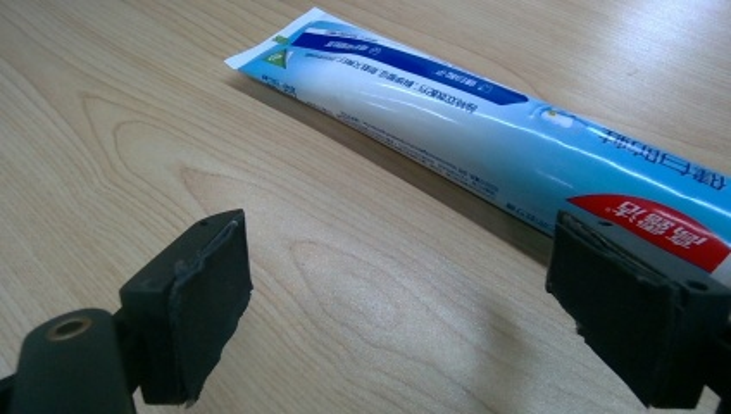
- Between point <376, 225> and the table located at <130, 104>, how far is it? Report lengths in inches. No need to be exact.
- Just about 5in.
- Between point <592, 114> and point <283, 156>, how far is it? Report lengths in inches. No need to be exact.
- Just about 5in.
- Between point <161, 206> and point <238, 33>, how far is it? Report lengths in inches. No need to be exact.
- Just about 4in.
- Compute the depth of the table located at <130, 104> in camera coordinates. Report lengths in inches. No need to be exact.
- The depth is 7in.
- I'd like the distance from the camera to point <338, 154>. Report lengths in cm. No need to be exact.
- Roughly 15cm from the viewpoint.
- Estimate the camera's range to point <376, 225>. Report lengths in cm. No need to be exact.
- Around 14cm.
